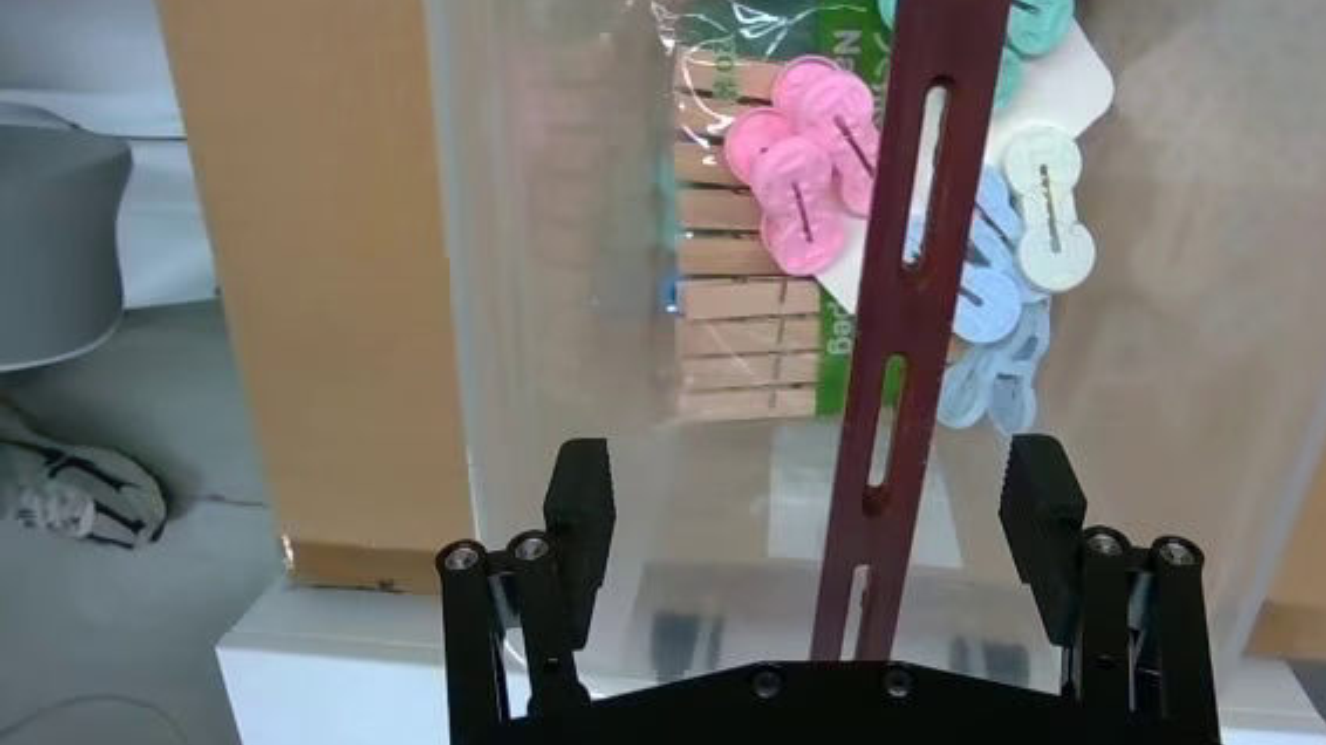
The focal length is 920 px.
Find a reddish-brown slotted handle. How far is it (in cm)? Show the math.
Pixel: (949, 19)
Endpoints: (871, 224), (966, 239)
Span in pixels = √((966 − 871)² + (239 − 224)²) = 96 px
Actual span ≈ 1.7 cm
Depth = focal length × actual span ÷ span in pixels = 920 × 1.7 ÷ 96 = 16.3 cm
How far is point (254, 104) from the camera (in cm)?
34.8
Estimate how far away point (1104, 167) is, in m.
0.32
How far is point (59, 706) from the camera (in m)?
1.23
